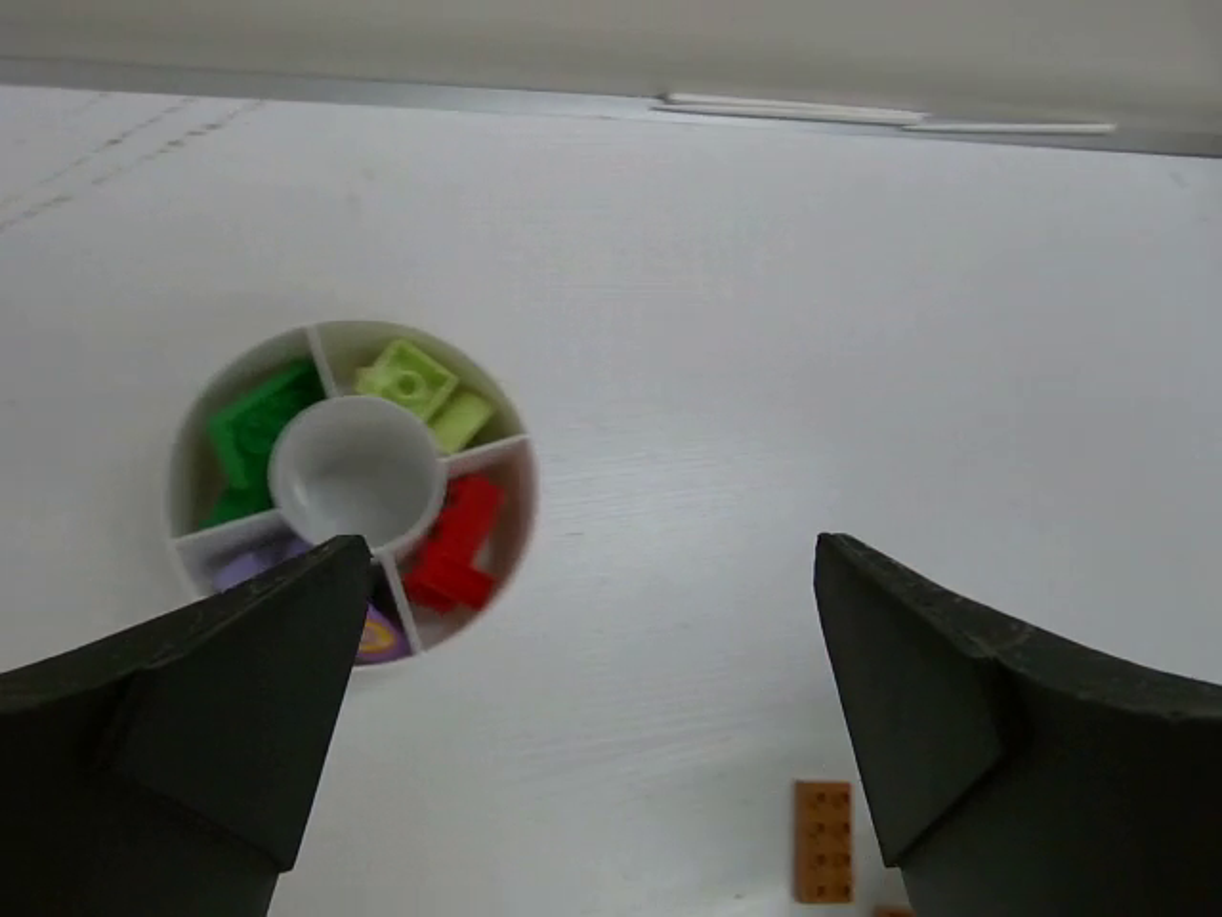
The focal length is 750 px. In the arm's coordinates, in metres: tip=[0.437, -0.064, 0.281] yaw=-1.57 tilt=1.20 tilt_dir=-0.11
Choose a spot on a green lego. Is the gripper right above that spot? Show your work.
Green lego: pixel (405, 377)
Spot straight below the gripper: (463, 638)
Offset right in the image ≈ -0.040 m
Offset up in the image ≈ 0.109 m
Image right, in the arm's axes = (cos(yaw), sin(yaw)) = (cos(-1.57), sin(-1.57)) = (0.001, -1.000)
Image up, in the arm's axes = (-sin(yaw), cos(yaw)) = (1.000, 0.001)
Move = offset right × image right + offset up × image up = -0.040 × (0.001, -1.000) + 0.109 × (1.000, 0.001) = (0.109, 0.040) m
New position = tip + move = (0.437, -0.064) + (0.109, 0.040) = (0.546, -0.024) m
Distance to move = √(0.109² + 0.040²) = 0.116 m
Lined up (within 0.02 m)? 0.116 ≥ 0.02, so no
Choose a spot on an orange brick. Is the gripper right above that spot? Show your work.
Orange brick: pixel (821, 803)
Spot straight below the gripper: (463, 638)
Offset right in the image ≈ 0.203 m
Offset up in the image ≈ -0.089 m
Image right, in the arm's axes = (cos(yaw), sin(yaw)) = (cos(-1.57), sin(-1.57)) = (0.001, -1.000)
Image up, in the arm's axes = (-sin(yaw), cos(yaw)) = (1.000, 0.001)
Move = offset right × image right + offset up × image up = 0.203 × (0.001, -1.000) + (-0.089) × (1.000, 0.001) = (-0.089, -0.203) m
New position = tip + move = (0.437, -0.064) + (-0.089, -0.203) = (0.348, -0.267) m
Distance to move = √((-0.089)² + (-0.203)²) = 0.222 m
Lined up (within 0.02 m)? 0.222 ≥ 0.02, so no
